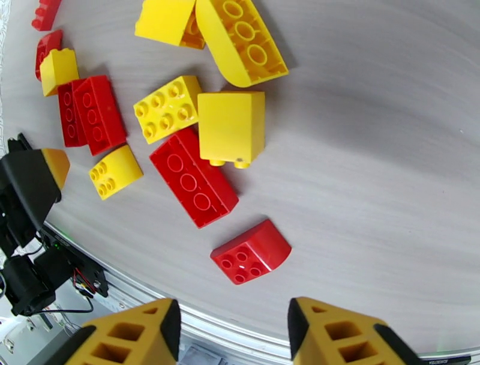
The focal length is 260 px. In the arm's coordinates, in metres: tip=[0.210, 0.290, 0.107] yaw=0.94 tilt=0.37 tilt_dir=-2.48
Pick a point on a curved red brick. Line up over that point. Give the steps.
Curved red brick: at (251, 251)
Spot straight below the gripper: (290, 206)
Gap right in the picture ~ -0.023 m
Gap up in the picture ~ -0.030 m
Picture right, in the arm's axes = (cos(yaw), sin(yaw)) = (cos(0.94), sin(0.94)) = (0.590, 0.808)
Picture up, in the arm's axes = (-sin(yaw), cos(yaw)) = (-0.808, 0.590)
Move = gap right * picture right + gap up * picture up = -0.023 * (0.590, 0.808) + (-0.030) * (-0.808, 0.590) = (0.011, -0.036) m
Goal = tip + move = (0.210, 0.290) + (0.011, -0.036) = (0.221, 0.254) m
Distance to move = sqrt(0.011**2 + (-0.036)**2) = 0.038 m
Lined up to begin with (within 0.02 m)? 0.038 >= 0.02, so no
